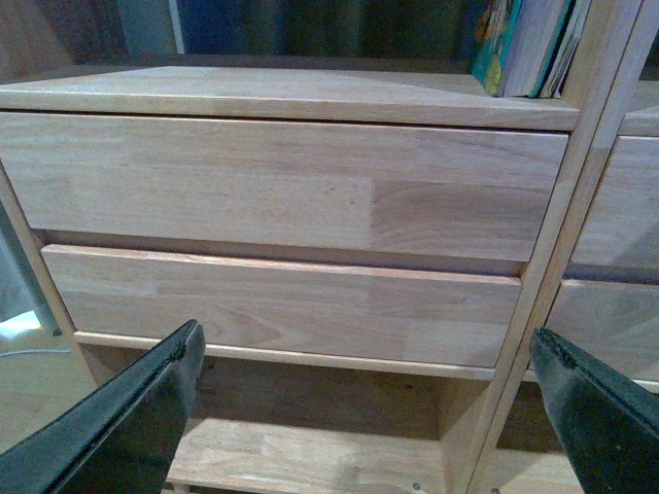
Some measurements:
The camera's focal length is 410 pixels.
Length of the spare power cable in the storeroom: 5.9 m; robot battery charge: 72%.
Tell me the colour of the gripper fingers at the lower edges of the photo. The gripper fingers are black.
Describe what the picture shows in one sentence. A pale wooden shelving unit with two wide drawers, an open space below them and some books standing at the upper right, seen between two dark gripper fingers.
What's the depth to the spot at pixel (437, 421)? 0.836 metres.
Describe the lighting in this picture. Fairly dim and uneven.
Please estimate how far the spot at pixel (477, 413) lies from the spot at pixel (610, 237). 0.313 metres.
Estimate how far the drawer fronts near (278, 185) lies from the spot at pixel (492, 42) in the physical scene. 0.260 metres.
In this picture, how far from the camera is the spot at pixel (477, 413)? 0.582 metres.
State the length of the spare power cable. 5.9 m
